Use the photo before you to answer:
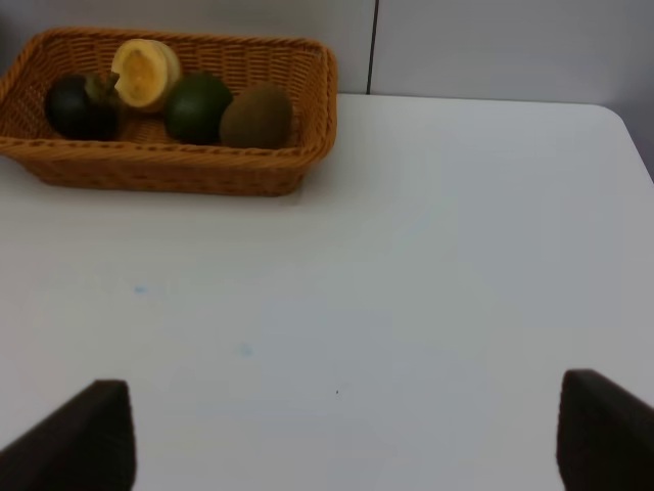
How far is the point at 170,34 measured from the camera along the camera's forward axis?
60.2 centimetres

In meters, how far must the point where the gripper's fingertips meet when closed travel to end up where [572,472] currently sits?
0.05

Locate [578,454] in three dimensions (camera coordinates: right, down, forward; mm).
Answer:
(48, 39, 120)

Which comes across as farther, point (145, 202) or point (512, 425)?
point (145, 202)

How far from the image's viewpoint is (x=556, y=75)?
2.088 ft

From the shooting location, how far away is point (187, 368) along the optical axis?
0.43 metres

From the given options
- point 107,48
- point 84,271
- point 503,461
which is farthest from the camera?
point 107,48

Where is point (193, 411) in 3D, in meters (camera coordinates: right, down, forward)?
(-0.088, 0.106, 0.408)

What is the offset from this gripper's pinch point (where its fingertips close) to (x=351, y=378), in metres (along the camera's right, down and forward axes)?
(0.012, 0.059, 0.308)

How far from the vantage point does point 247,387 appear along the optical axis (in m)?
0.42

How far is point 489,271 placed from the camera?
1.632 ft

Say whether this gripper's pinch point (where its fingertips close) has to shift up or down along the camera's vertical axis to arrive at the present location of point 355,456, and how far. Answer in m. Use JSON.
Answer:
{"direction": "down", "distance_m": 0.099}

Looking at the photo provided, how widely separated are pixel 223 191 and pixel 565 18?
36.2cm

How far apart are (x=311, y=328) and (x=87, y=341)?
0.524ft

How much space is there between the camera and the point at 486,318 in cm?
46.6

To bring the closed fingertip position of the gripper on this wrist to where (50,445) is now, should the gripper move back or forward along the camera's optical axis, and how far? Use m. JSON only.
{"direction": "back", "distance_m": 0.023}

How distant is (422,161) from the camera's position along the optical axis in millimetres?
590

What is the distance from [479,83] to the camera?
0.65 m

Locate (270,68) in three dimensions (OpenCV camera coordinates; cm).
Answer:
(-5.7, -18.2, 61.9)

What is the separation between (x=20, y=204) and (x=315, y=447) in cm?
33.6

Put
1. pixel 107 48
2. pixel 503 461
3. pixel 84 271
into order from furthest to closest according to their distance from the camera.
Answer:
pixel 107 48 → pixel 84 271 → pixel 503 461

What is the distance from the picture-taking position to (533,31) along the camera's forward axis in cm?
60.0

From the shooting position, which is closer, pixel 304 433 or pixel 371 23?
pixel 304 433

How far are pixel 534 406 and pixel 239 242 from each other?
0.26 metres

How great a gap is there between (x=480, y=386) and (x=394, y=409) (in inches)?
2.50

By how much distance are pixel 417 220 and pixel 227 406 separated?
231mm
